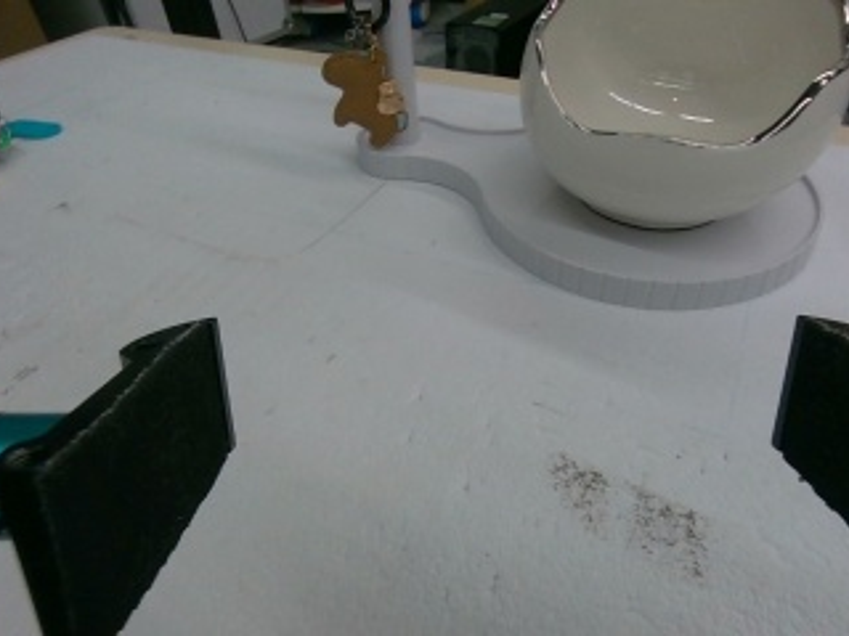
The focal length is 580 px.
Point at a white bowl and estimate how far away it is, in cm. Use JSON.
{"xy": [688, 91], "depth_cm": 28.9}
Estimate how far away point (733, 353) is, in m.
0.227
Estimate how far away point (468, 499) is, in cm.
18.7
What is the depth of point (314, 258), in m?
0.288
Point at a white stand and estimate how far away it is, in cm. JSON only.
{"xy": [712, 266], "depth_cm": 24.8}
